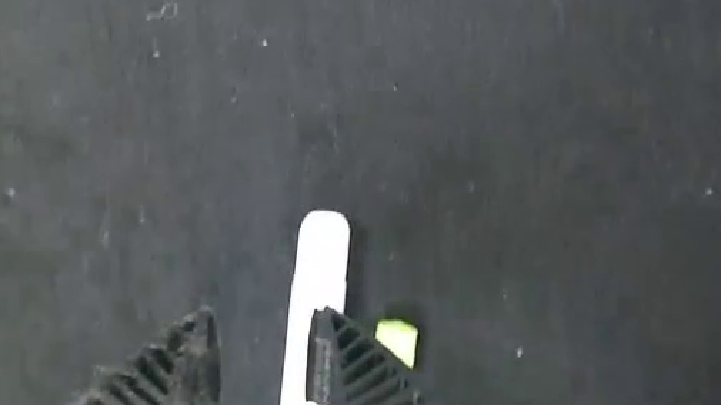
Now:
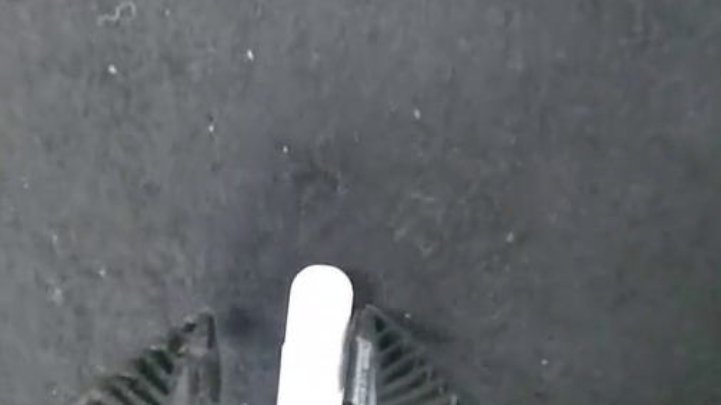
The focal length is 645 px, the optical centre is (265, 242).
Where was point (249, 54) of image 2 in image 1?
[264, 42]
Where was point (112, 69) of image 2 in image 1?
[156, 54]
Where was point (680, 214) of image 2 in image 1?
[612, 169]
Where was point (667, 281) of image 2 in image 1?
[606, 226]
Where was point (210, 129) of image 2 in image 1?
[233, 100]
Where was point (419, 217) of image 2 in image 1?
[400, 172]
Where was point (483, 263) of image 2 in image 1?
[454, 211]
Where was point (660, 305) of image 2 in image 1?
[602, 247]
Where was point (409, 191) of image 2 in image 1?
[392, 151]
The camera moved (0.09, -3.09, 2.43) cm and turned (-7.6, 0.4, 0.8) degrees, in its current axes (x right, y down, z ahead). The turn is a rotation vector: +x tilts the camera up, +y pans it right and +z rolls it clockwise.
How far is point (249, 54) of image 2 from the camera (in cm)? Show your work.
In image 1: (264, 42)
Lens distortion: small
Without the rotation = (264, 42) rotated by (7.6, -0.4, -0.8) degrees = (256, -56)
Parallax in y = -56 - 54 = -110 px
Pixels from centre = -56 - 242 = -298 px
Depth = (focal length * move down - pixels from centre * move ahead) / parallax = (645 * (-3.09) - (-298) * 2.43) / (-110) = (-1993.05 - (-724.14)) / (-110) = -1268.91 / (-110) = 11.5 cm
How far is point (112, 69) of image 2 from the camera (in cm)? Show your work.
In image 1: (156, 54)
Lens distortion: small
Without the rotation = (156, 54) rotated by (7.6, -0.4, -0.8) degrees = (142, -42)
Parallax in y = -42 - 69 = -111 px
Pixels from centre = -42 - 242 = -284 px
Depth = (focal length * move down - pixels from centre * move ahead) / parallax = (645 * (-3.09) - (-284) * 2.43) / (-111) = (-1993.05 - (-690.12)) / (-111) = -1302.93 / (-111) = 11.7 cm
